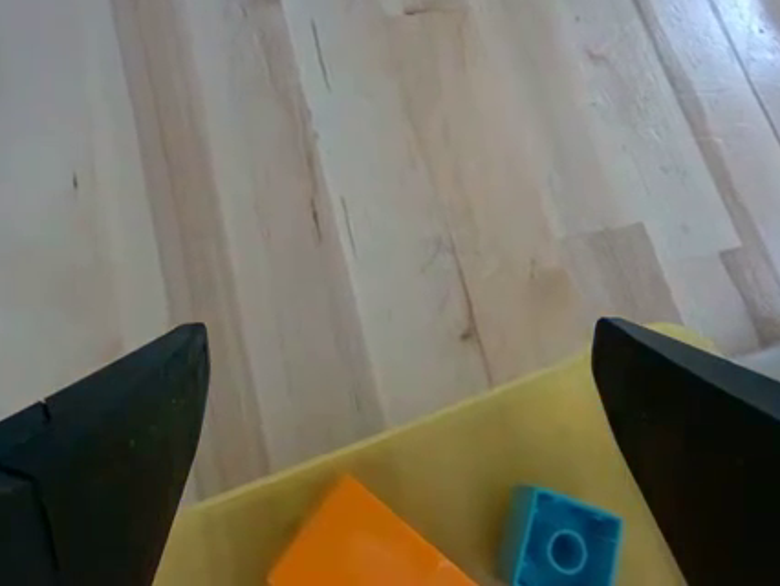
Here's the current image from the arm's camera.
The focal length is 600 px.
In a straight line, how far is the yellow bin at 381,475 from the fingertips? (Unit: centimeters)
approx 12.2 cm
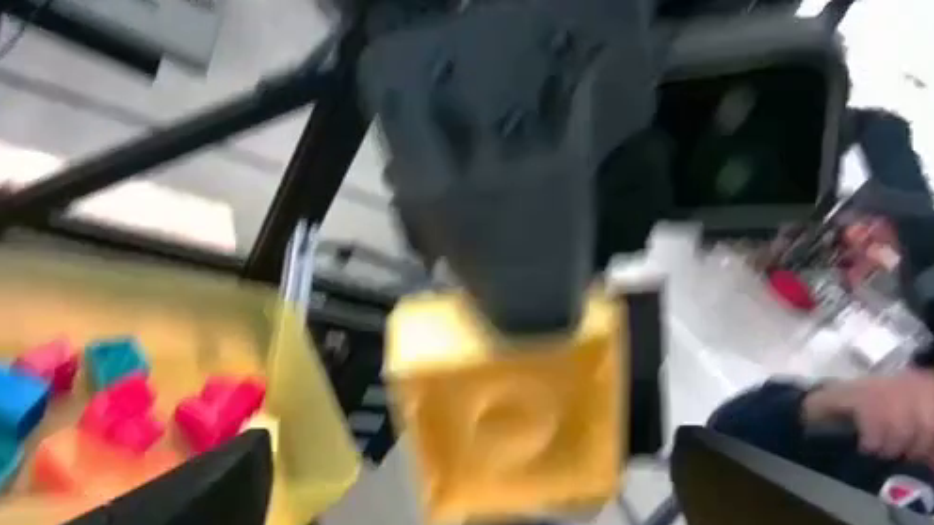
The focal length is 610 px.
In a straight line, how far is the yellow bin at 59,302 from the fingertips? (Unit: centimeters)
approx 41.2 cm
